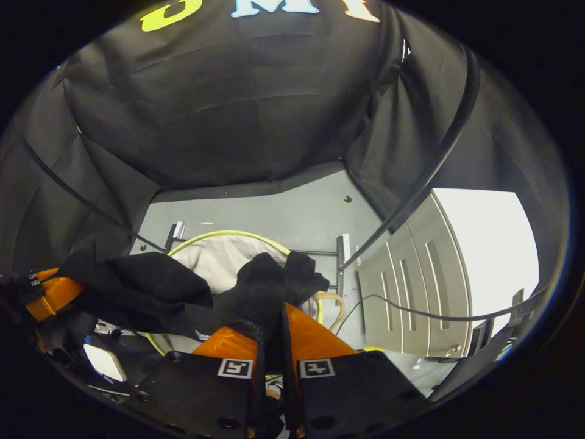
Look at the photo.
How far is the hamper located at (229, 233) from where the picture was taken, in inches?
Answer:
17.3 inches
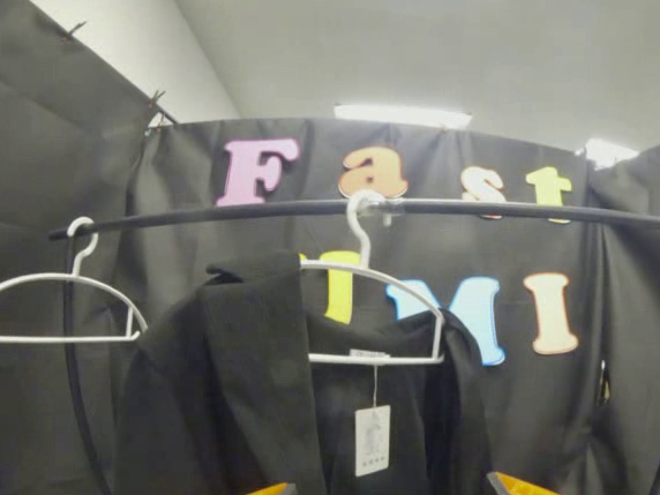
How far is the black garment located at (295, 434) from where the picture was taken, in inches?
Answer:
9.3 inches
